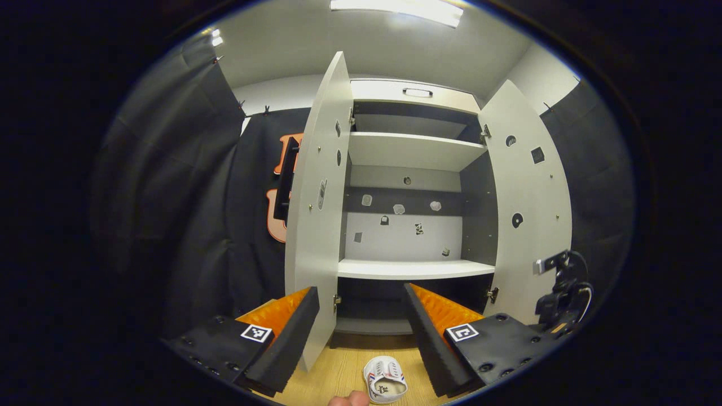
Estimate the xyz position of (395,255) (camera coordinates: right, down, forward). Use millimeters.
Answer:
(146, 231, 709)

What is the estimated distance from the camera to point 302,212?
0.210 meters

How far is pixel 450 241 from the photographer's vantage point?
696mm

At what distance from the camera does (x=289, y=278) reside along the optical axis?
18.6 centimetres

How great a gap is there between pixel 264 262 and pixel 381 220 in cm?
71.8

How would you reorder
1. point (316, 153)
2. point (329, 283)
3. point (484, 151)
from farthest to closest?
point (484, 151) > point (329, 283) > point (316, 153)

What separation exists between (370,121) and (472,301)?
90.5 cm

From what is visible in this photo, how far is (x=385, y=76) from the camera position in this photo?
1.619 meters

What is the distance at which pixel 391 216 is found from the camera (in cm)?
73.5

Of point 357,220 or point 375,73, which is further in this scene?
point 375,73

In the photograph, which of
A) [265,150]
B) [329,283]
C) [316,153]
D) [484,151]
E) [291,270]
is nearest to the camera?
[291,270]

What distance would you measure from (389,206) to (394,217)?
0.180 feet

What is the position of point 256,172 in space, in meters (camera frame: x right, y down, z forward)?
(-0.613, -0.231, 0.929)

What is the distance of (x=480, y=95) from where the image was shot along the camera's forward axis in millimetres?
1438

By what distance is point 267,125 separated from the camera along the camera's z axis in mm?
1009

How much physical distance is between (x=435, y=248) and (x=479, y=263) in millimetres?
223

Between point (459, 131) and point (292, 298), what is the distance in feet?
2.781

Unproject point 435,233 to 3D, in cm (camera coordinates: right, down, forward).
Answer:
(31.9, 12.8, 70.8)

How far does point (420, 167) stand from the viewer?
0.750 m

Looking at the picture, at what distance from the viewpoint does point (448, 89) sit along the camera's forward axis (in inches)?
20.84

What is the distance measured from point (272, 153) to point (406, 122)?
0.780 meters

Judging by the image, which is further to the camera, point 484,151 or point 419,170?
point 419,170
